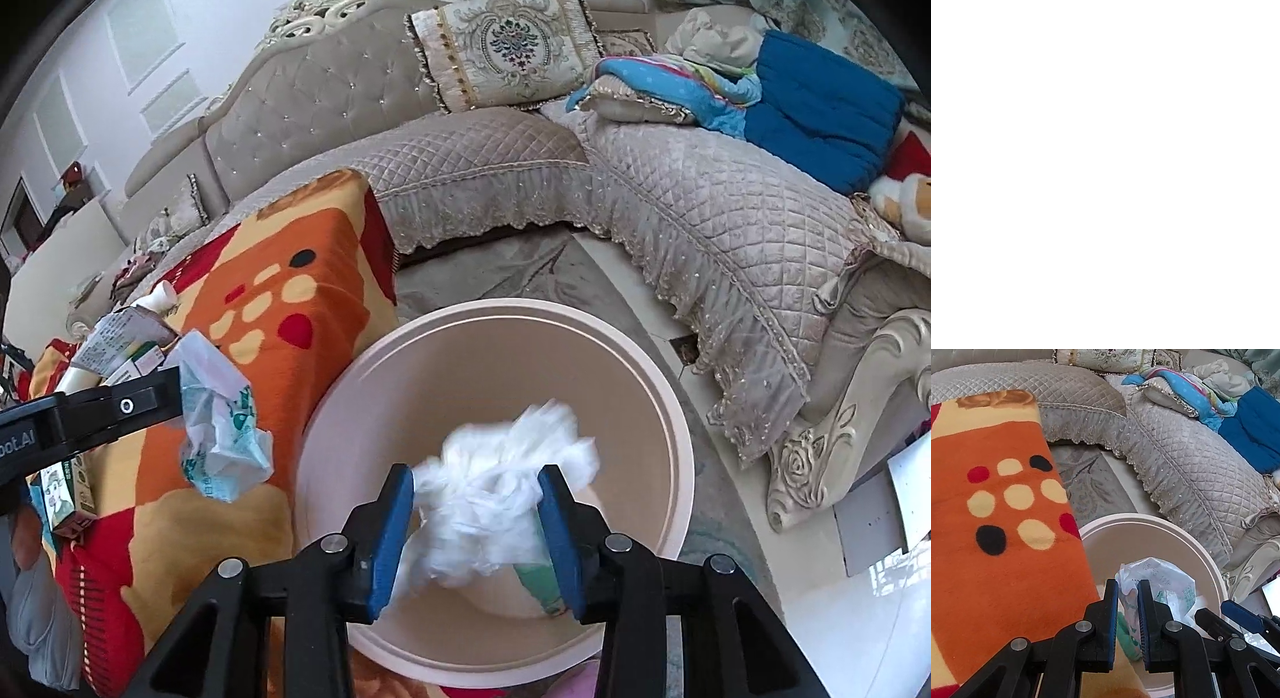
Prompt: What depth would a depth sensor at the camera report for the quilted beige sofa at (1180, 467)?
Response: 715 millimeters

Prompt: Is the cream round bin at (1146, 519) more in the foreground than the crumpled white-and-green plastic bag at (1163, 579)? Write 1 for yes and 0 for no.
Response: 0

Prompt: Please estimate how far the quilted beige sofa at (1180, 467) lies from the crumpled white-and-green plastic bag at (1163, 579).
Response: 672 millimeters

